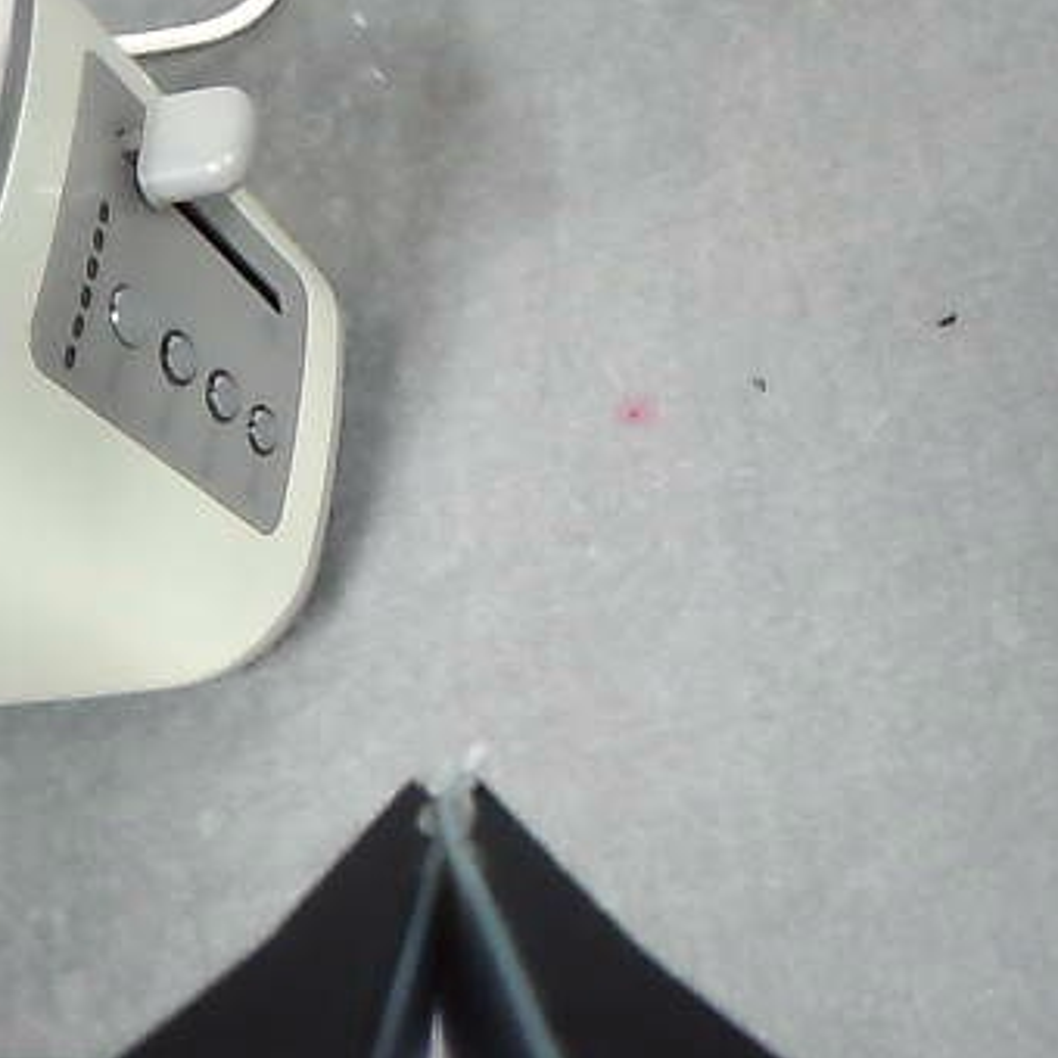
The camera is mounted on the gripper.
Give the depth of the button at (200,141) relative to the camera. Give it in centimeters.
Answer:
32.6cm
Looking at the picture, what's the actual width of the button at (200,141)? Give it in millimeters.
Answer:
28mm
